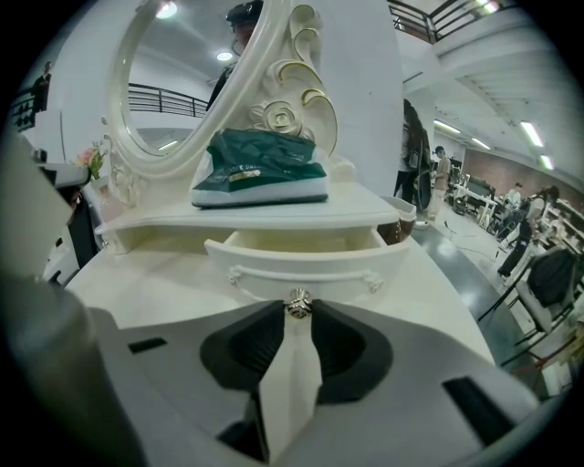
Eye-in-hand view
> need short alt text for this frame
Robot gripper at a white vanity drawer
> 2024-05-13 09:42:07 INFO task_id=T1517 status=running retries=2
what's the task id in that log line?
The task id is T1517.
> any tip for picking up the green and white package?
Grip it gently around the sides, since the soft packaging can squash or crinkle.
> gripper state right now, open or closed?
The gripper looks closed or nearly closed, with its fingertips together at the knob.
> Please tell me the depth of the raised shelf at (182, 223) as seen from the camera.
about 0.146 metres
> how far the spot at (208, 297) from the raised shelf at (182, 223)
about 0.102 metres
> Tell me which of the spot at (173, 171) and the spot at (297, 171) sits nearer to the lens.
the spot at (297, 171)
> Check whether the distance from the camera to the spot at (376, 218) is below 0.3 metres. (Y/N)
Y
